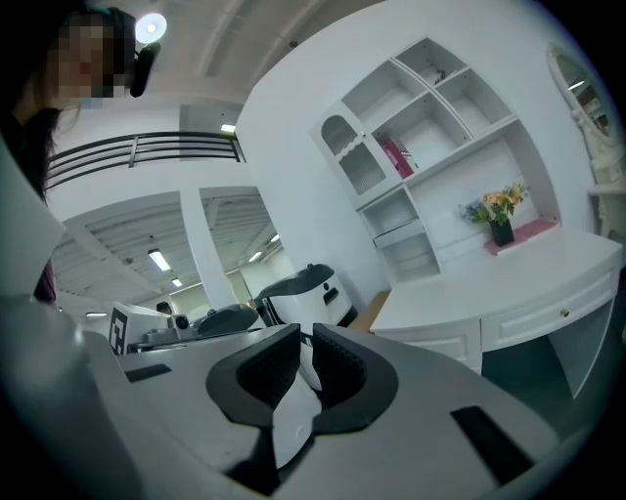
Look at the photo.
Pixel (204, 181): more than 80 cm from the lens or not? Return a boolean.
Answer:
true
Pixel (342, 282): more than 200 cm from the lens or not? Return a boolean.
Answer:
false
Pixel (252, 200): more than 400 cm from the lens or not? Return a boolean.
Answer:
false
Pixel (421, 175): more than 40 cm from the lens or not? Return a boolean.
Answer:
true
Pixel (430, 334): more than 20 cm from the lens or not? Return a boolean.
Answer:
true
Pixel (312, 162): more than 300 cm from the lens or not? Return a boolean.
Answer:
false
